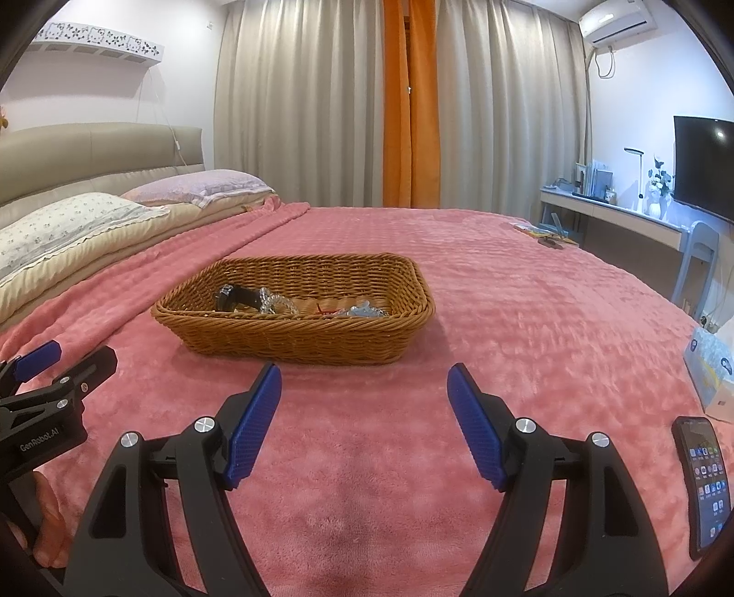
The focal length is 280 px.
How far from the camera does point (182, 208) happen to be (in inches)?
27.76

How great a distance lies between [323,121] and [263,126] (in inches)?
18.92

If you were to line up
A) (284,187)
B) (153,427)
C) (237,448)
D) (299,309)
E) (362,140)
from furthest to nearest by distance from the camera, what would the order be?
(284,187), (362,140), (299,309), (153,427), (237,448)

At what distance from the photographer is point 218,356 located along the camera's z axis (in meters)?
0.26

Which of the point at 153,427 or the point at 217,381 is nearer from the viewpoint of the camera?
the point at 153,427

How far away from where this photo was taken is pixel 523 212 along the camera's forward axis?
1.91 metres

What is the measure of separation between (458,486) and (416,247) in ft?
1.85

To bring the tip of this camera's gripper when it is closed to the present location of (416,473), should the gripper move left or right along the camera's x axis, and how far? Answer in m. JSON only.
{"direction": "right", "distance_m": 0.031}

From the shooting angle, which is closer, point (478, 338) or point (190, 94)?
point (478, 338)

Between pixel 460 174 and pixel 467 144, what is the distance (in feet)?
0.80

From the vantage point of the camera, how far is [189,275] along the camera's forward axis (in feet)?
1.54

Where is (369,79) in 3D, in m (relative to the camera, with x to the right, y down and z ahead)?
(0.019, -1.586, 1.603)

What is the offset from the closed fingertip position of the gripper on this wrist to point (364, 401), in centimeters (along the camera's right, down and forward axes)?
(-0.3, 4.6, 8.7)

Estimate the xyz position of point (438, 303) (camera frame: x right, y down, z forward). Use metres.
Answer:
(0.098, 0.006, 0.375)

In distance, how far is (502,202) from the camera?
1894mm

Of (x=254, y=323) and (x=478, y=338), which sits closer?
(x=254, y=323)

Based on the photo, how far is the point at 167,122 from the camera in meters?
1.20

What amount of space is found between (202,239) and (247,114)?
1701 millimetres

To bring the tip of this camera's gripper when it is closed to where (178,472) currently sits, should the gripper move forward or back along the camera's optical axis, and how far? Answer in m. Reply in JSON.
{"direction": "back", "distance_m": 0.081}

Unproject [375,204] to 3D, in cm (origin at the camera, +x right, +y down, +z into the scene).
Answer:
(6.5, -68.2, 198.0)

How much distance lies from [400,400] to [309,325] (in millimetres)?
94

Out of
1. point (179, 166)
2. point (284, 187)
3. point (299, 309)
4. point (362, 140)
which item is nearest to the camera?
point (299, 309)

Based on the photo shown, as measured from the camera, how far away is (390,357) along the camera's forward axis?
0.840 feet

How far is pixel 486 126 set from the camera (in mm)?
1689

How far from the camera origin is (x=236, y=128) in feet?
5.90

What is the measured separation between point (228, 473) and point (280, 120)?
2287 millimetres

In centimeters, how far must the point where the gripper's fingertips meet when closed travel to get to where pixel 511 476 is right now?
8.2
